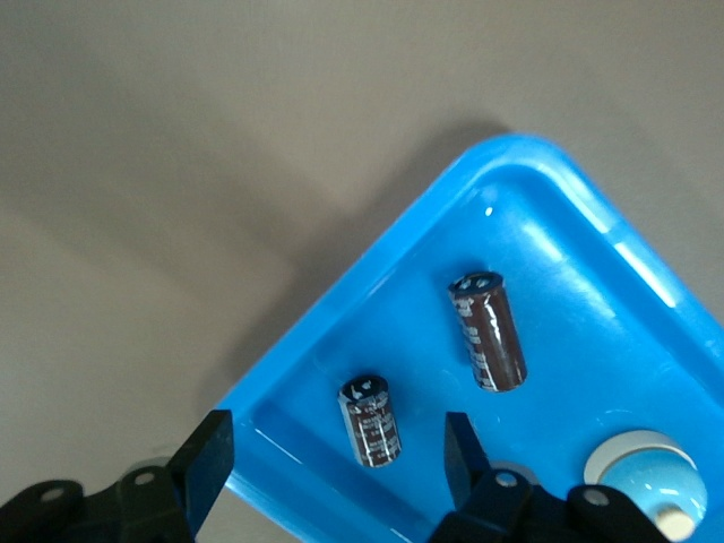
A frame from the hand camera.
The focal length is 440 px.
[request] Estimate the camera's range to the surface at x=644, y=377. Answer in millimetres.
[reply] About 266 mm.
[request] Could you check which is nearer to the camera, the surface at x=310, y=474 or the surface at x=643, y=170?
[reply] The surface at x=643, y=170.
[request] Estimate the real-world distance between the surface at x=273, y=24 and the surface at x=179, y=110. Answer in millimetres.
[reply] About 65 mm.
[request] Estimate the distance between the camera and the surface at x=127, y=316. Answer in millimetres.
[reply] About 265 mm.
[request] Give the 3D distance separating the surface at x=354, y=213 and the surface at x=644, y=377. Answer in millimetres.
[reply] About 202 mm.
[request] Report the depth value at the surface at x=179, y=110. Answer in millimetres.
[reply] About 225 mm.
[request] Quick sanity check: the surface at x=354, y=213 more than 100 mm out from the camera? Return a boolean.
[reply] True
